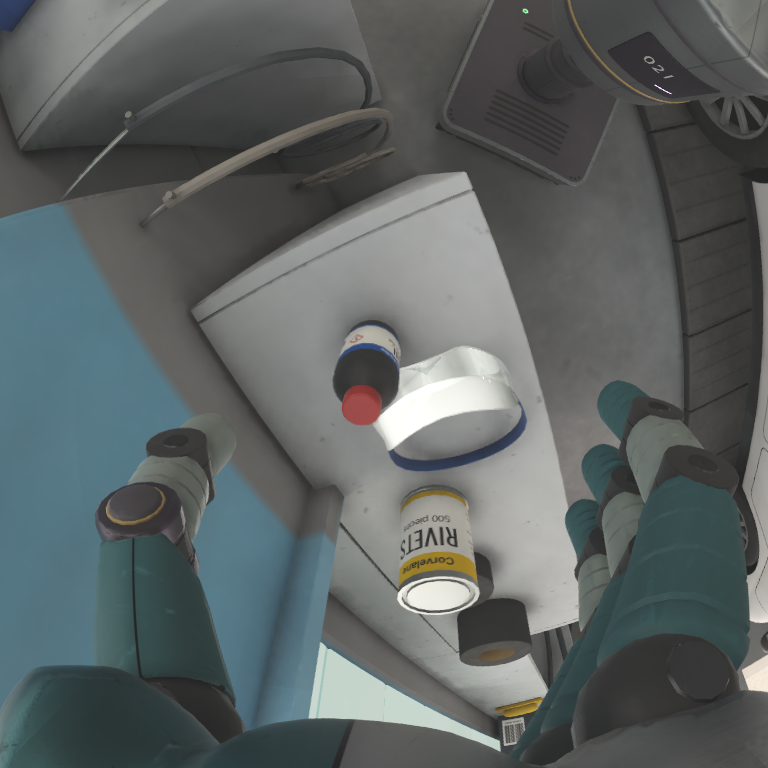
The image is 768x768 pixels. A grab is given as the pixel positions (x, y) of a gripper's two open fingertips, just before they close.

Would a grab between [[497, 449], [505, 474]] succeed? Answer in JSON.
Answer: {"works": false, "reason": "misses"}

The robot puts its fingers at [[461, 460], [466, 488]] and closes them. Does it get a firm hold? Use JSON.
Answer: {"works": false, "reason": "finger_hits_object"}

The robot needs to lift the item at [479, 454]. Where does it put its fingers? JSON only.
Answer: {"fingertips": [[473, 439], [478, 464]]}

